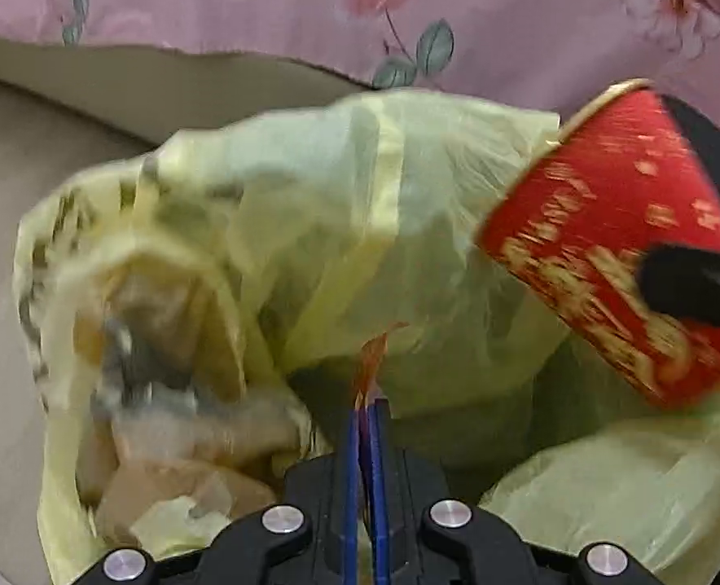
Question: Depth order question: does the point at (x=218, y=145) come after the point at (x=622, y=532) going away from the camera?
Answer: yes

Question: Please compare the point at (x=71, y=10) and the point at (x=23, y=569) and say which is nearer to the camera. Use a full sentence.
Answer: Of the point at (x=23, y=569) and the point at (x=71, y=10), the one nearer the lens is the point at (x=23, y=569).

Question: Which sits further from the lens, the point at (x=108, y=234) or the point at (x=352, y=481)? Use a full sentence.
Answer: Looking at the point at (x=352, y=481) and the point at (x=108, y=234), the one further back is the point at (x=108, y=234).

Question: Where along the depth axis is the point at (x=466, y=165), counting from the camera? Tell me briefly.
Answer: The point at (x=466, y=165) sits 6.5 inches from the camera.

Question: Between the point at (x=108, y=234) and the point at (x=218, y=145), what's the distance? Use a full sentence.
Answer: distance from the point at (x=108, y=234) to the point at (x=218, y=145) is roughly 1.6 inches

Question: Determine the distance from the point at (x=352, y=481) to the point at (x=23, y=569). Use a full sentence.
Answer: Between the point at (x=352, y=481) and the point at (x=23, y=569), the distance is 24.9 inches.

